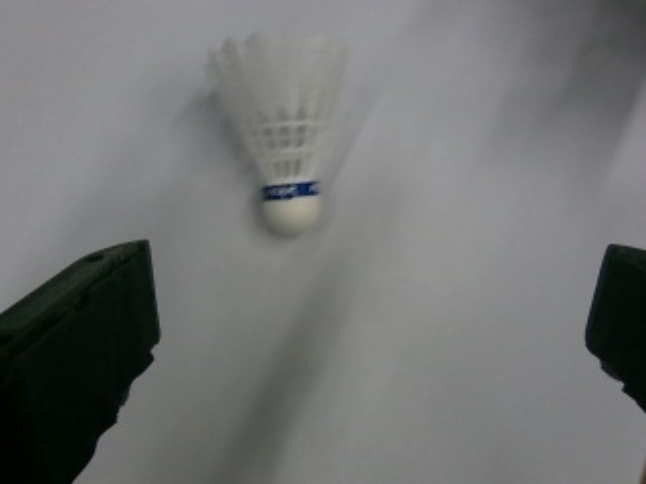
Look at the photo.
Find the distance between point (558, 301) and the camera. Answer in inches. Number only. 8.6
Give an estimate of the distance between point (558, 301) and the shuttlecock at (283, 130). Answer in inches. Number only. 6.3
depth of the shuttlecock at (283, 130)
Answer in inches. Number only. 7.2
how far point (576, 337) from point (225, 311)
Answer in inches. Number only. 6.8
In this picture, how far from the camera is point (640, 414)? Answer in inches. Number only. 8.3
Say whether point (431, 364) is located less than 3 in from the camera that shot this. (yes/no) no
